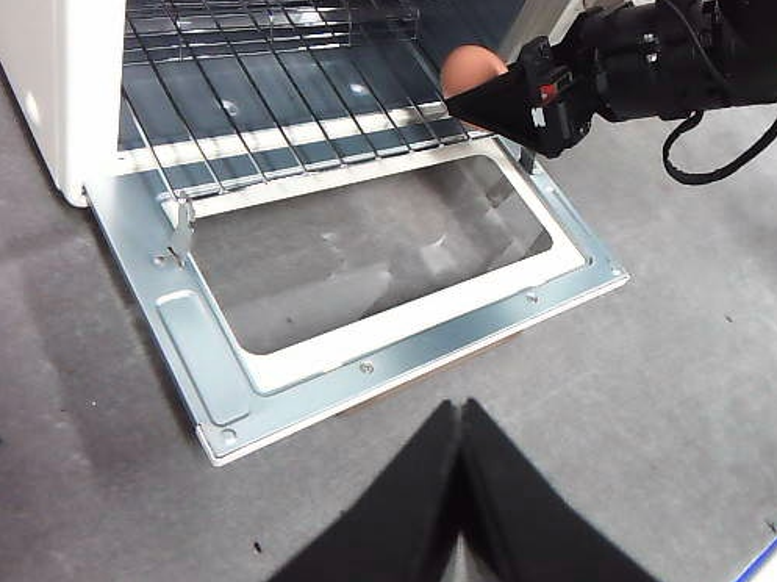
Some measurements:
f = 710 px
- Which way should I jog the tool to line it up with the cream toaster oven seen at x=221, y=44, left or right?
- Left.
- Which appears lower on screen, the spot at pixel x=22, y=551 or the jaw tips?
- The spot at pixel x=22, y=551.
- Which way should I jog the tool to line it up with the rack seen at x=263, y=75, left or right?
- Left.
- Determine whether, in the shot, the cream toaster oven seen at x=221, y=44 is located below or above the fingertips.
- Above.
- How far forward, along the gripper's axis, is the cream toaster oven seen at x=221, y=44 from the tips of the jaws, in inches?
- 15.9 in.
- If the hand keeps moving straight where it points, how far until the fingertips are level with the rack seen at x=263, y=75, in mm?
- 394 mm.
